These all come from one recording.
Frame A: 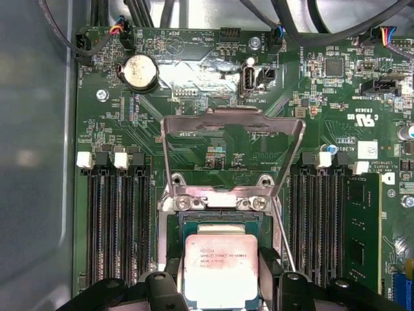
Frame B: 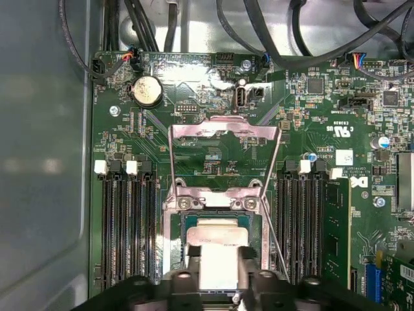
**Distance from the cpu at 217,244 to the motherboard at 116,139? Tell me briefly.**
About 4.1 inches.

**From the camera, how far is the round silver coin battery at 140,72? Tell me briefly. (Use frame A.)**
Roughly 6.1 inches from the viewpoint.

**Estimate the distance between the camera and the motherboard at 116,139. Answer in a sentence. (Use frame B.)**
The motherboard at 116,139 sits about 7.3 inches away.

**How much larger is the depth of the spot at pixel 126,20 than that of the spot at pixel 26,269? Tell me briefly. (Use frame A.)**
by 1.1 inches

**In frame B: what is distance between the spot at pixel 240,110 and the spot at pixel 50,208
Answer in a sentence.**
It comes to 5.3 inches.

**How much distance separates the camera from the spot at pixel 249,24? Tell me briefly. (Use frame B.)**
Estimated at 8.0 inches.

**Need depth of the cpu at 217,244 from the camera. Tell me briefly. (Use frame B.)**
Somewhere near 7.0 inches.

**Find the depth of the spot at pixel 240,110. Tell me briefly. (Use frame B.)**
Somewhere near 7.4 inches.

